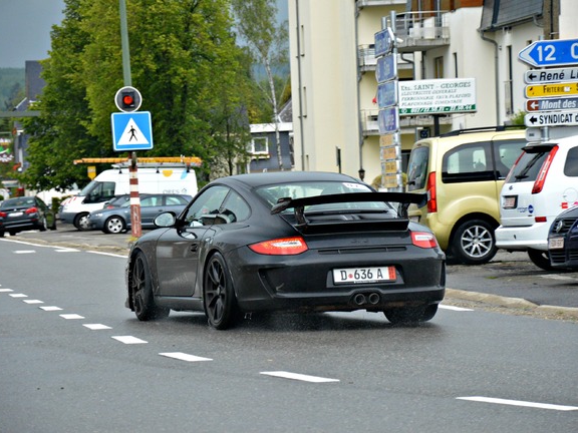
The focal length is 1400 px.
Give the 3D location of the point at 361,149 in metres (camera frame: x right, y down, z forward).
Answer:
(3.62, -3.32, 69.69)

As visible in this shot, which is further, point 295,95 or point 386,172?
point 295,95

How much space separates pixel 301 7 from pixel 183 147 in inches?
468

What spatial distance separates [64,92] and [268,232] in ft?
226

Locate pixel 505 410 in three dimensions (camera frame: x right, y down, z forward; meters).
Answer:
(1.12, 1.00, 7.23)

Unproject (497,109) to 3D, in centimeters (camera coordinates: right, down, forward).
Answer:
(750, -385, 5047)

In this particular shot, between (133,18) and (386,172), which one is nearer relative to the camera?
(386,172)

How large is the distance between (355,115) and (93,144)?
51.4 feet

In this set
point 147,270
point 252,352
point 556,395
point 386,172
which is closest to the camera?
point 556,395

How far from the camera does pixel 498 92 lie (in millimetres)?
50406

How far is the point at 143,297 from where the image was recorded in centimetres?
1375

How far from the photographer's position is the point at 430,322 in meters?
12.5

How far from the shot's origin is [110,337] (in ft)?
39.8

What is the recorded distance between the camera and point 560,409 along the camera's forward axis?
7219 mm

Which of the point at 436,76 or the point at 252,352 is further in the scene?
the point at 436,76

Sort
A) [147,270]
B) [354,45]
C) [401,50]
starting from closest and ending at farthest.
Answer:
[147,270] < [401,50] < [354,45]

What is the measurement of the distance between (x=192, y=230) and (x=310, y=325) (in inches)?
58.0

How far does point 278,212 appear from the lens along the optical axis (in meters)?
11.8

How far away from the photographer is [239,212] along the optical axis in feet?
40.2

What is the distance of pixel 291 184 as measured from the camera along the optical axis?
1245 centimetres

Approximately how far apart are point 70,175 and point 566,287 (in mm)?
64593

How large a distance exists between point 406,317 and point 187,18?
183 ft

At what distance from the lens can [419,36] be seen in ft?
183
